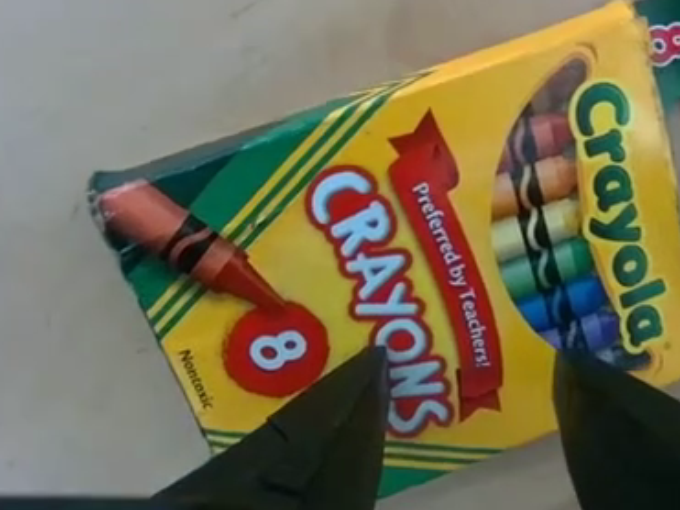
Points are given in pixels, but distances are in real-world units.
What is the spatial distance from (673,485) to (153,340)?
0.294 feet

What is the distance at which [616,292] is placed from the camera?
105 mm

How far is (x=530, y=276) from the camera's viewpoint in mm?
103

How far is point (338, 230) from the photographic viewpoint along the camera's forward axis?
10.0 cm

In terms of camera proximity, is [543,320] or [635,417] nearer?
[635,417]

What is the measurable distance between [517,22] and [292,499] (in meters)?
0.087

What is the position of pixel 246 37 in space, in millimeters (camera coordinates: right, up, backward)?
(-15, 37, -103)

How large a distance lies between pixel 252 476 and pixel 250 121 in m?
0.064

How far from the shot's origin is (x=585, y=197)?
3.97 inches

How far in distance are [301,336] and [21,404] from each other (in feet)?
0.182

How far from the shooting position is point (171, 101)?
106 millimetres

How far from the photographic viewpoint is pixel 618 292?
105 millimetres

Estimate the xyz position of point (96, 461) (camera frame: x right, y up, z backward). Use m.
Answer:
(-0.046, -0.040, -0.120)

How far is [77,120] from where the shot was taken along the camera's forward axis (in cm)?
10.6

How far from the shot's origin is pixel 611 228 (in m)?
0.102

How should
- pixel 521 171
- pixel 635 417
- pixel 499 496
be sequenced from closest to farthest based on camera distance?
pixel 635 417
pixel 521 171
pixel 499 496

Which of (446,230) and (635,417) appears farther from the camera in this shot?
(446,230)
